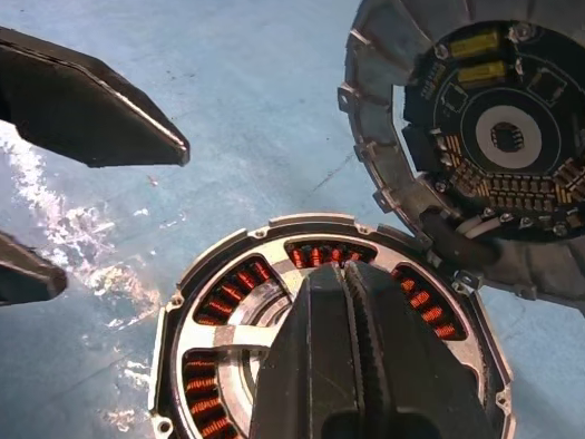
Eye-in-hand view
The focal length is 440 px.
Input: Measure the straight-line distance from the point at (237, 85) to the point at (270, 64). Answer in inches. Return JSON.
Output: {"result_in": 1.3}
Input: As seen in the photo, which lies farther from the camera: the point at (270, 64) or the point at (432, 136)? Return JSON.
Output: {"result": "point at (270, 64)"}
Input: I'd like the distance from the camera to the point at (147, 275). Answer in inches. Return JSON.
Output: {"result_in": 6.6}
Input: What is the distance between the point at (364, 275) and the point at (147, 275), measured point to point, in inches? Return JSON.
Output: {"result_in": 4.2}
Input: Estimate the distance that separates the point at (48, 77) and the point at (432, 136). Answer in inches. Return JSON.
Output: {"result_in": 3.9}
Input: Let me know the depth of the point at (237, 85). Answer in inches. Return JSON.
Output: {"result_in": 10.4}
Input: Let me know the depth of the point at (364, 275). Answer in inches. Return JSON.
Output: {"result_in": 3.4}
